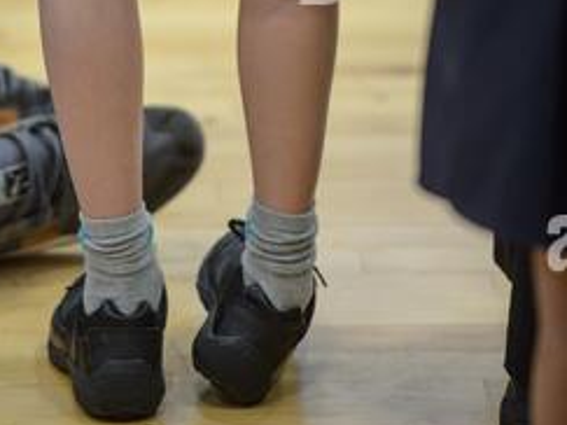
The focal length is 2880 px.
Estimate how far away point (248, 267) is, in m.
2.186
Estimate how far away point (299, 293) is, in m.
2.178
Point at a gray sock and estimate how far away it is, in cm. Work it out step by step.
Location: (281, 255)
Edges: (269, 208), (292, 307)
Span in the image = sqrt((292 - 269)^2 + (307 - 208)^2) = 102 px
Real span: about 7.6 cm
Depth = focal length * real span / span in the image = 2880 * 7.6 / 102 = 214.6 cm
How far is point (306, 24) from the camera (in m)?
2.123
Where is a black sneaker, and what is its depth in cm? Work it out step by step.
Location: (241, 325)
Edges: (229, 223), (255, 402)
Span in the image = sqrt((255 - 229)^2 + (402 - 223)^2) = 181 px
Real span: about 13.6 cm
Depth = focal length * real span / span in the image = 2880 * 13.6 / 181 = 216.4 cm
